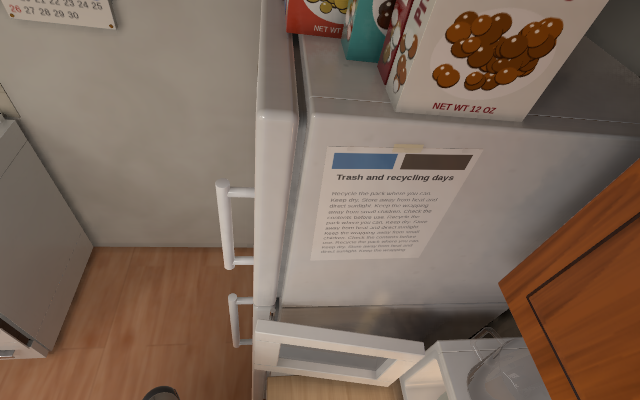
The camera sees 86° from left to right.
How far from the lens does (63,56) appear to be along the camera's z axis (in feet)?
3.837

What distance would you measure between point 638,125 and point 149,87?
1386 millimetres

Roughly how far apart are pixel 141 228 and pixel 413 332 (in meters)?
1.573

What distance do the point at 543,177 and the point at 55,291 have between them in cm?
197.3

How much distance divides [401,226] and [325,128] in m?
0.255

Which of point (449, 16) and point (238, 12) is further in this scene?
point (238, 12)

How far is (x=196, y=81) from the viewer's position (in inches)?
50.46

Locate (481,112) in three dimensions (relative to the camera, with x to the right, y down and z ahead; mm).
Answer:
(207, -112, 441)

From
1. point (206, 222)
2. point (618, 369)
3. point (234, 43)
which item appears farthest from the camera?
point (206, 222)

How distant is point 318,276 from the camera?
700 millimetres

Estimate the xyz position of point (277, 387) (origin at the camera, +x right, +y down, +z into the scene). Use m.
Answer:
(-0.106, 0.466, 0.853)

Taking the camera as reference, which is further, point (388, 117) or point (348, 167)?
point (348, 167)

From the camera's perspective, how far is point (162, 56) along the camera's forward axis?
120.0 cm

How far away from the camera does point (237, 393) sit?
162.5 cm

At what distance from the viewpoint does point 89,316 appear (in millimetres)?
1748

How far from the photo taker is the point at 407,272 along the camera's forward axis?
0.722m

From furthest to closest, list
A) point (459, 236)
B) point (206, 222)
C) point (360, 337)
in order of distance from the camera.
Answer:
point (206, 222), point (360, 337), point (459, 236)

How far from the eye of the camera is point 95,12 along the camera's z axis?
105.7 centimetres

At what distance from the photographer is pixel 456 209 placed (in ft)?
1.861

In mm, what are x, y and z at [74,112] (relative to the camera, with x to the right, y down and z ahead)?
(-953, -340, 1333)

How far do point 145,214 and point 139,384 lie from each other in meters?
0.817

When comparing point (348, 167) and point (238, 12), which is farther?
point (238, 12)

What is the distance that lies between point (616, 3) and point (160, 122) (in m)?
1.450
